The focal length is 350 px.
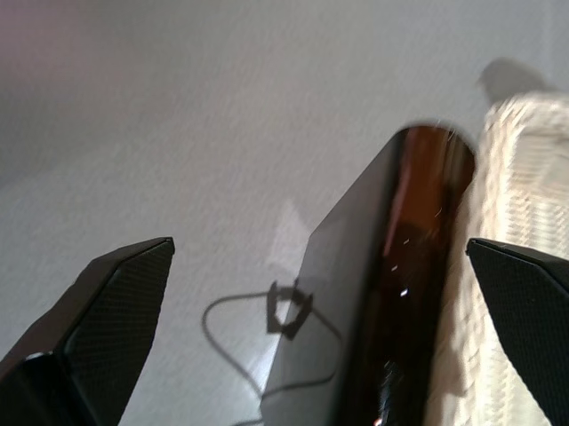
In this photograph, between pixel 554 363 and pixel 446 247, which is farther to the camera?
pixel 446 247

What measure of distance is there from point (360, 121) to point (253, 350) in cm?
45.3

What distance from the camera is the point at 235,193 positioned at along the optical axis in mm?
630

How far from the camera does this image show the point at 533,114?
0.184m

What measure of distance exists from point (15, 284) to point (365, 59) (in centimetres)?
78.0

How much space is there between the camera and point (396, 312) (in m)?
0.197

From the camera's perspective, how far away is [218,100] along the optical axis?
2.296 feet

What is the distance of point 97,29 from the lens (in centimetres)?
79.0

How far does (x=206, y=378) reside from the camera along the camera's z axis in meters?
0.531

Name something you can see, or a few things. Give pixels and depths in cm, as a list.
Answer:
- dark glossy panel (381, 284): 21.0 cm
- wicker (524, 169): 21.0 cm

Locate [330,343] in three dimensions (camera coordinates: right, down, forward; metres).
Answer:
(0.035, 0.093, 0.254)

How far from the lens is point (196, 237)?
0.606 metres

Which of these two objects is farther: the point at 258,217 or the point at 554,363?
the point at 258,217

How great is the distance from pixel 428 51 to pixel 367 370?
28.35 inches

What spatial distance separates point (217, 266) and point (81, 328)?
0.531 m

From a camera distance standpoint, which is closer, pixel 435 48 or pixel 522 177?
pixel 522 177

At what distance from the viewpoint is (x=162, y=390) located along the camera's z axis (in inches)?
20.75

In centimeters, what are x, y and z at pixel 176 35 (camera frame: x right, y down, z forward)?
(-23.4, -40.1, 76.7)
